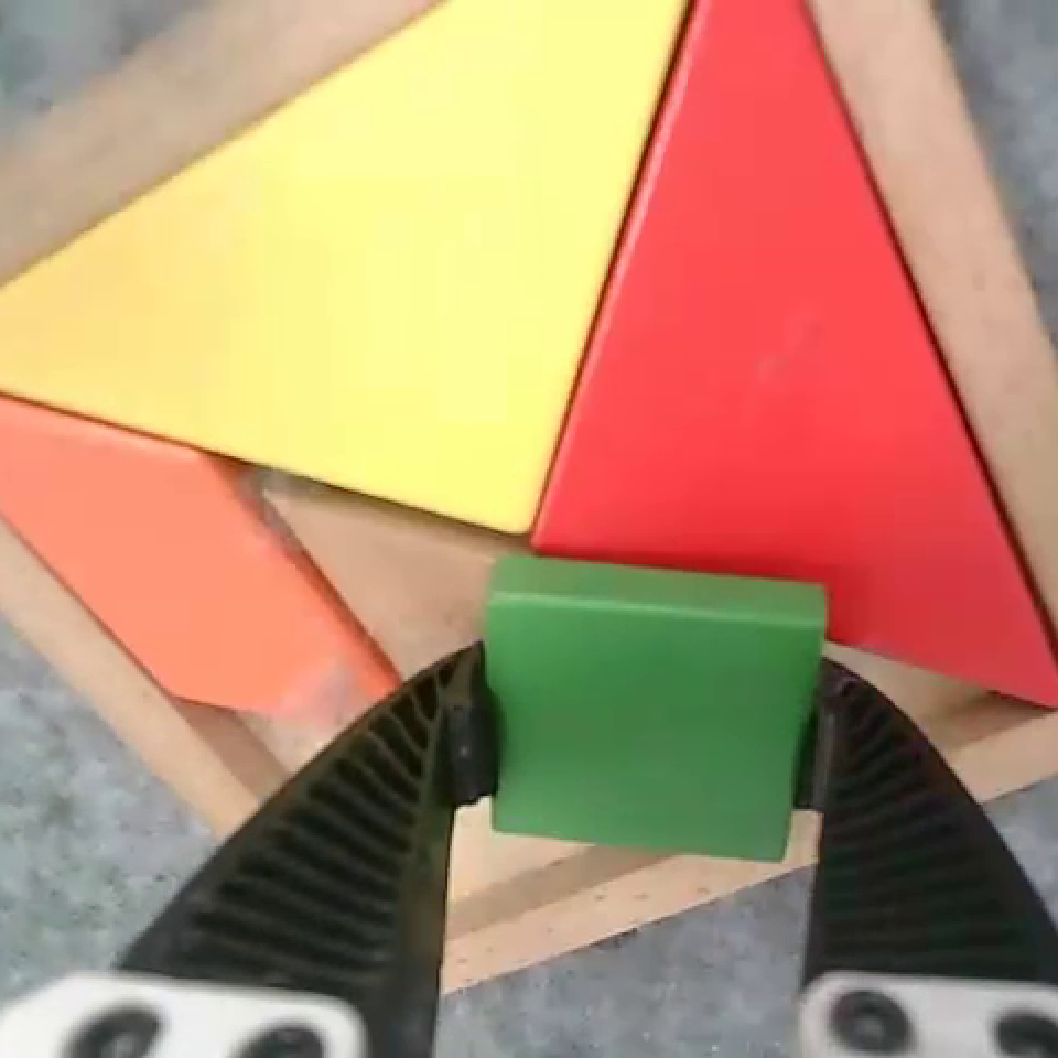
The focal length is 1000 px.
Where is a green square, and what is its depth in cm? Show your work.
Pixel: (660, 662)
Edge pixels: (495, 694), (802, 724)
Span in pixels = √((802 - 495)² + (724 - 694)²) = 308 px
Real span ≈ 3.5 cm
Distance from the camera = focal length · real span / span in pixels = 1000 · 3.5 / 308 = 11.4 cm
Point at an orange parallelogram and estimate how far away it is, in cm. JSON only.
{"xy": [106, 552], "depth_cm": 12.1}
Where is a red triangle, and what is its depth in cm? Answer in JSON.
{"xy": [790, 378], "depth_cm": 10.7}
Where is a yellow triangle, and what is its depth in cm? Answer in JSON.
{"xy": [369, 287], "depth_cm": 10.3}
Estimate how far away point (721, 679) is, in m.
0.110
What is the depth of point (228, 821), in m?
0.140
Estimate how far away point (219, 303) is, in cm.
10.5
